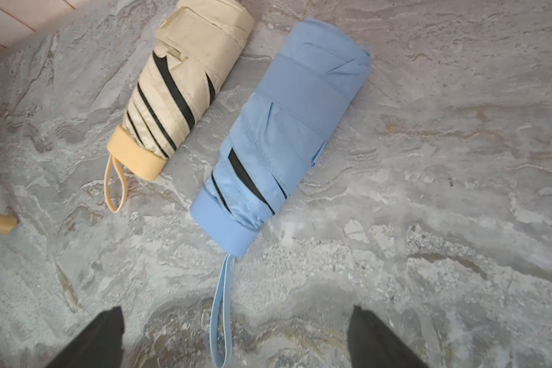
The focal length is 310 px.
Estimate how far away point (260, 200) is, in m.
0.205
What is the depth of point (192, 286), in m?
0.247
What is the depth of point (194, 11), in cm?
24.0
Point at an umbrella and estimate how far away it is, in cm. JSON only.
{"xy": [202, 37], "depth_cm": 23.7}
